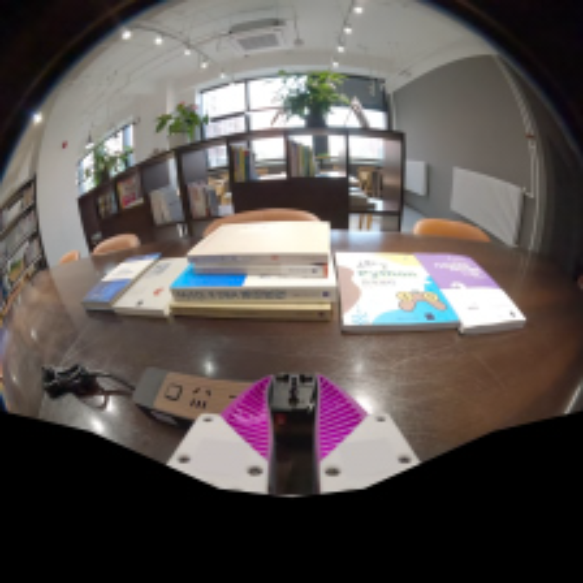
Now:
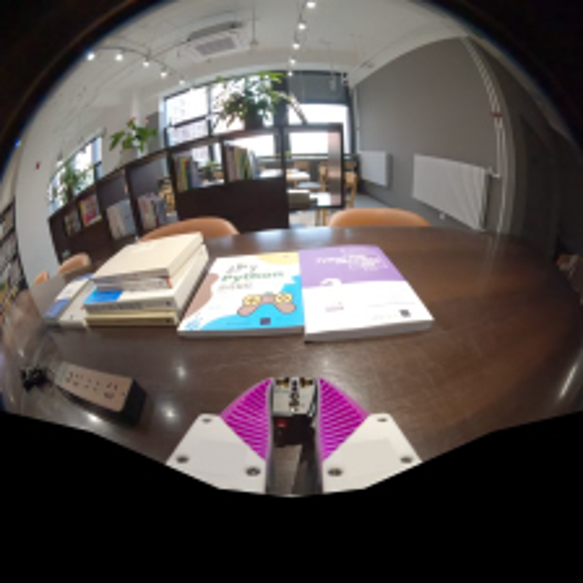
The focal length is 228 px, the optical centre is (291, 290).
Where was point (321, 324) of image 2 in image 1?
[470, 320]
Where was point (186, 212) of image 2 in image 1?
[242, 203]
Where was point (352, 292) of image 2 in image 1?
[476, 296]
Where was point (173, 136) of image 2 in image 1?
[207, 131]
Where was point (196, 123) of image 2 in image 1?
[233, 119]
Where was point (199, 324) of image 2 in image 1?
[366, 318]
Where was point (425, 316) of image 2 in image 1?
[521, 317]
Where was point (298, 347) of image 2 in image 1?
[458, 340]
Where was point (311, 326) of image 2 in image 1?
[465, 322]
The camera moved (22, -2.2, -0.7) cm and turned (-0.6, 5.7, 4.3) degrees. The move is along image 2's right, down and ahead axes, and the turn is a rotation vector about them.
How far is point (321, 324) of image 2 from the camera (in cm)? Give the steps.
Match in image 1: (470, 320)
Lens distortion: too large to triangulate
Depth ≈ 31.1 cm
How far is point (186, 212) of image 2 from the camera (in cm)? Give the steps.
Match in image 1: (242, 203)
Lens distortion: too large to triangulate
Depth ≈ 140.2 cm
